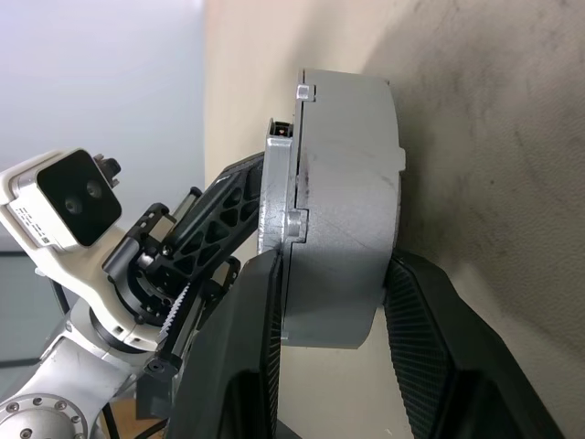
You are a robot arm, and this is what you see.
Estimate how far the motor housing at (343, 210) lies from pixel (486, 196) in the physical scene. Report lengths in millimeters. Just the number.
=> 42
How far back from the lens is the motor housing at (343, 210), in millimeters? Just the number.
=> 84
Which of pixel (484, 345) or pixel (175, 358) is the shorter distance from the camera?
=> pixel (484, 345)
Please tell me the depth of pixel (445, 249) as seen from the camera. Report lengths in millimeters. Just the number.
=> 107
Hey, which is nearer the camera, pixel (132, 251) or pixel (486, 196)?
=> pixel (486, 196)
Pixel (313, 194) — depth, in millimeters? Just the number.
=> 84
